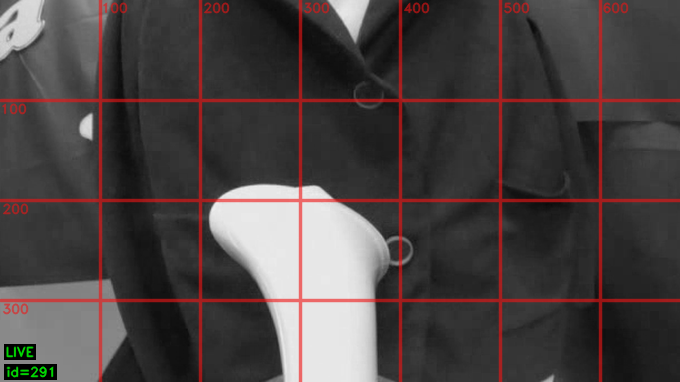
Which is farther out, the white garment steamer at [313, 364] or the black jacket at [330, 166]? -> the black jacket
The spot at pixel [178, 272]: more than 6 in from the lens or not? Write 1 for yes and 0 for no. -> 1
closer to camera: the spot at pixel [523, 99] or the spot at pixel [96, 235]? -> the spot at pixel [523, 99]
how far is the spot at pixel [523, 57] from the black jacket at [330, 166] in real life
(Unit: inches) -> 9.1 in
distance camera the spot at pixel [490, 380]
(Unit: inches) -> 9.9 in
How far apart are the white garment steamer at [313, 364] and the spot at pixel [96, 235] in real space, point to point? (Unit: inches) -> 29.4 in
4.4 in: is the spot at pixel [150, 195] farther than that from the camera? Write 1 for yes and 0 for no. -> 1
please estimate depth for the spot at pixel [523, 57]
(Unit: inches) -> 11.5 in
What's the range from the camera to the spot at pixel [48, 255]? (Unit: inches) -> 23.7 in
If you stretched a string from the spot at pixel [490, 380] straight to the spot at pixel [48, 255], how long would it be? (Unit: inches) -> 34.7 in
